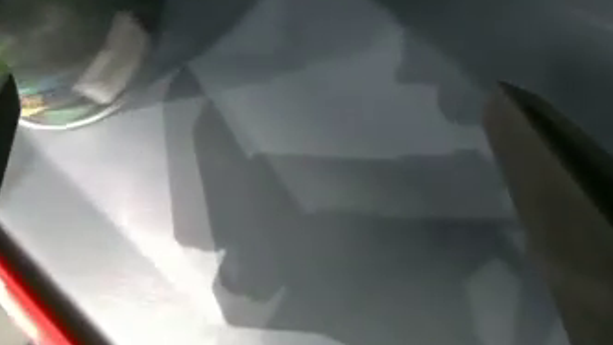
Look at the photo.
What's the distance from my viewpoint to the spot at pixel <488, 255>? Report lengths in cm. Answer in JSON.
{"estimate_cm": 19.3}
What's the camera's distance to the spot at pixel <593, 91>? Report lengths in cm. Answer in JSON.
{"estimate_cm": 19.8}
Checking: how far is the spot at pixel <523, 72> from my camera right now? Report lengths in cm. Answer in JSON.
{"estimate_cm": 19.8}
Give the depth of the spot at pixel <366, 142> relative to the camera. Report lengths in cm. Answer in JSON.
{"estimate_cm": 19.7}
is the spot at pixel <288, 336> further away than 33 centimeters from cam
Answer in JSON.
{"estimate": false}
